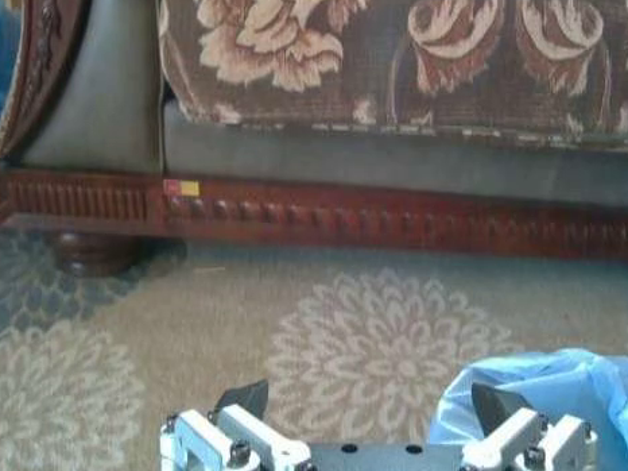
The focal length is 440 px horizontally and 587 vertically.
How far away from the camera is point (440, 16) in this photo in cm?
58.6

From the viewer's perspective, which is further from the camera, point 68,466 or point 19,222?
point 19,222

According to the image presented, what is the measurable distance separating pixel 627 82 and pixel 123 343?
0.815 metres

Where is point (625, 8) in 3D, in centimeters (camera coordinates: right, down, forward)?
(44.4, -24.2, 59.1)

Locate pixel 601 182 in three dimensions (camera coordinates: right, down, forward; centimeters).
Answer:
(52.5, -7.3, 75.8)

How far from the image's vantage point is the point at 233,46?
58.8 centimetres

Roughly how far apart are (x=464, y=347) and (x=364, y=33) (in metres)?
0.423

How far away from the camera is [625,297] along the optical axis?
865mm

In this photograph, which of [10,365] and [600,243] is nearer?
[10,365]

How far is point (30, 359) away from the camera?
667 mm

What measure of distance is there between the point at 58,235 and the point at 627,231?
1.028m

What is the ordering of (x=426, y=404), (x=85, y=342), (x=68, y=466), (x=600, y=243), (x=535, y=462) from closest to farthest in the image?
1. (x=535, y=462)
2. (x=68, y=466)
3. (x=426, y=404)
4. (x=85, y=342)
5. (x=600, y=243)

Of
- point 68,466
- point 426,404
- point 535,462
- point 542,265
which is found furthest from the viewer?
point 542,265

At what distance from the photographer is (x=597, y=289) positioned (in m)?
0.881

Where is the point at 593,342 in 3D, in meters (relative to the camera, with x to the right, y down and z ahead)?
(0.512, 0.146, 0.757)

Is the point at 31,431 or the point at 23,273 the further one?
the point at 23,273

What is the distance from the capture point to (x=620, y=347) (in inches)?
29.46

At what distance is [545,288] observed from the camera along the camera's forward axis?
0.877 meters

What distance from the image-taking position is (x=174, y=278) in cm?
83.0

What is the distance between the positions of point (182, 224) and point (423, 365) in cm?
43.6

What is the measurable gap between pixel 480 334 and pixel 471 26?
399 millimetres

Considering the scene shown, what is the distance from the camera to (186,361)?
0.680 m

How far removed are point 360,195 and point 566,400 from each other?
49.4 cm
